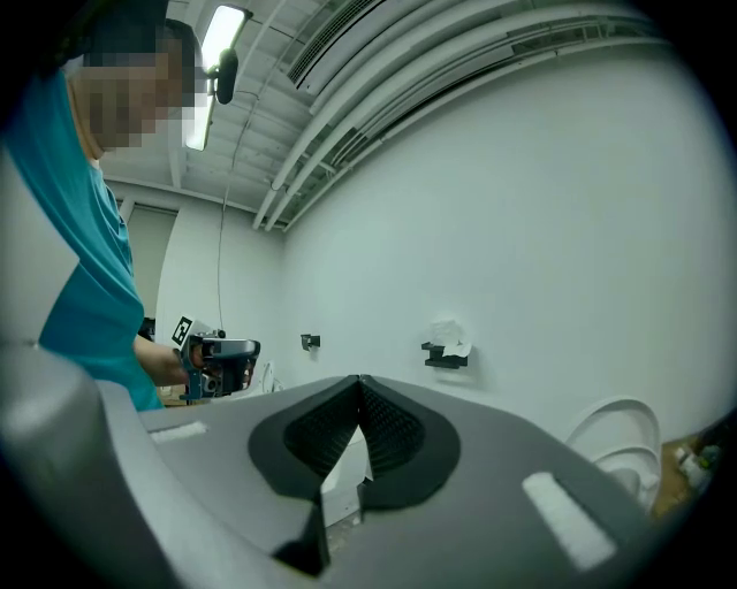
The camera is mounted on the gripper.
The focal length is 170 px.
### Depth to the point at (377, 267), please. I need it in cm.
Approximately 104.1 centimetres.

### Which sits closer to the camera, the point at (513, 347) or the point at (303, 296), in this frame?
The point at (513, 347).

### What's the distance from my viewpoint to the point at (348, 162)? I need it in cm.
Approximately 133.7 centimetres.

### Depth estimate for the point at (471, 178), please. I need it in cm.
Approximately 66.9 centimetres.

### How far does the point at (430, 354) lie from the point of view of this shot? I need it in cm.
Approximately 71.4 centimetres.

### Measure how far the point at (513, 347) and the point at (471, 178) are from each other. I need it in cm.
Approximately 76.4 centimetres.

### Is the point at (437, 199) nearer than 50 centimetres to the camera or not? Answer yes or no.
No.

